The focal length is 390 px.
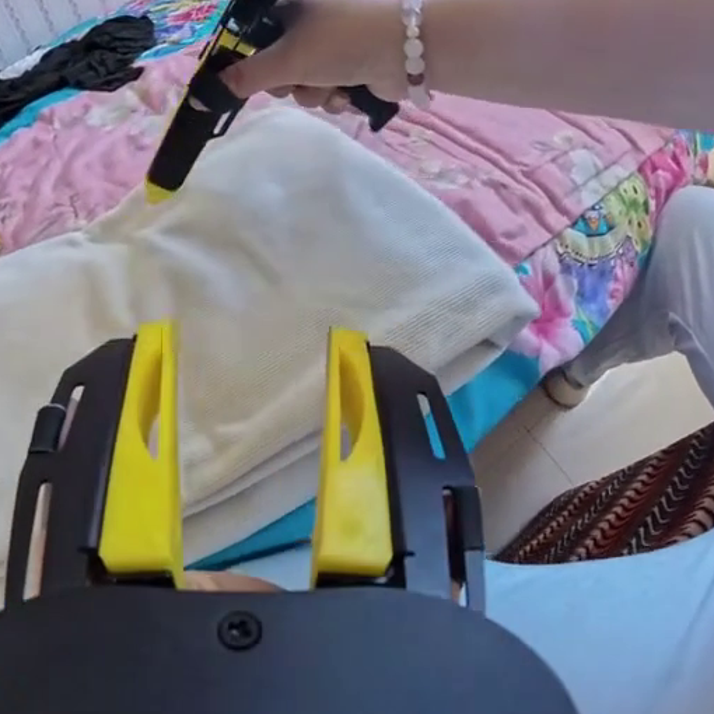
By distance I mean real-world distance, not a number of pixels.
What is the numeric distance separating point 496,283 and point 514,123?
0.318m

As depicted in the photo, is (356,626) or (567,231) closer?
(356,626)

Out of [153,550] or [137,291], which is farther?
[137,291]

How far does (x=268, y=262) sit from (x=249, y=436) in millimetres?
115

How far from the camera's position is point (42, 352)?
21.4cm

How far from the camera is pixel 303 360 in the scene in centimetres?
22.8

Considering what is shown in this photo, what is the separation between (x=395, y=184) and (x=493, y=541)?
728mm

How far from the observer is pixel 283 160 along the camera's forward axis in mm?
285

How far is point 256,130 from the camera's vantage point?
0.988 ft

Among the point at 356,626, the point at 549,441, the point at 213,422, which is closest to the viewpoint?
the point at 356,626

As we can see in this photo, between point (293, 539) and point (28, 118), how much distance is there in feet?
3.098

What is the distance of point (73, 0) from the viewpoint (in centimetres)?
93.7

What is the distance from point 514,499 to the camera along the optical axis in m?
0.782

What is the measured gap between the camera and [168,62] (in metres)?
0.557

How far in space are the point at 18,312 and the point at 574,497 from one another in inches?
31.39

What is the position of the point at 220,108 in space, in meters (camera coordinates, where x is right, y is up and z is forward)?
(-0.074, 0.146, 0.192)

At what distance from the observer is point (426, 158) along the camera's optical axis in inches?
15.62

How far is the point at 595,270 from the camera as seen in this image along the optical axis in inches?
15.60

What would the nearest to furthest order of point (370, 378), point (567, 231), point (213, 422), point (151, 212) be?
point (370, 378), point (213, 422), point (151, 212), point (567, 231)

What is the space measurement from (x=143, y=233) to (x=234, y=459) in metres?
0.192

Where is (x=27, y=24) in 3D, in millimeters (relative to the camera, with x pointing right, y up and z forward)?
(-1317, 1442, 873)

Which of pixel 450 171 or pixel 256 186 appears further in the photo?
pixel 450 171

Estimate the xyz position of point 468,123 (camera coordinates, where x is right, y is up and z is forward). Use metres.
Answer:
(0.149, 0.273, 0.426)
